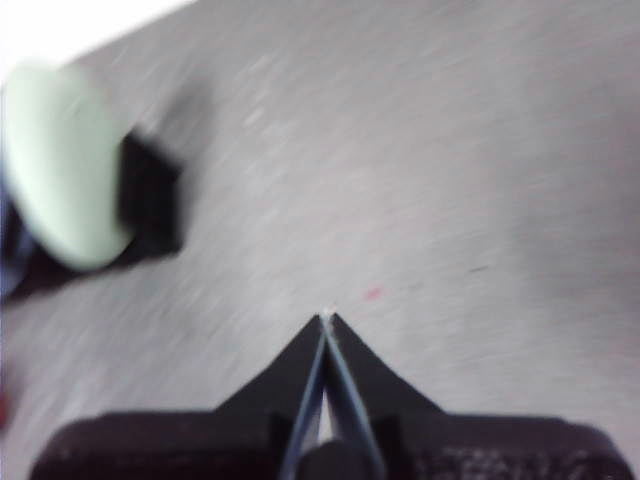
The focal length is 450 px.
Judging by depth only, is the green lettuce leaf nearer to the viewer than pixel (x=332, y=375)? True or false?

This photo doesn't show any green lettuce leaf.

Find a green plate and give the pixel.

(x=63, y=170)

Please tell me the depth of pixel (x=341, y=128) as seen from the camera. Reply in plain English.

The distance from the camera to pixel (x=341, y=128) comes out to 18.5 inches.

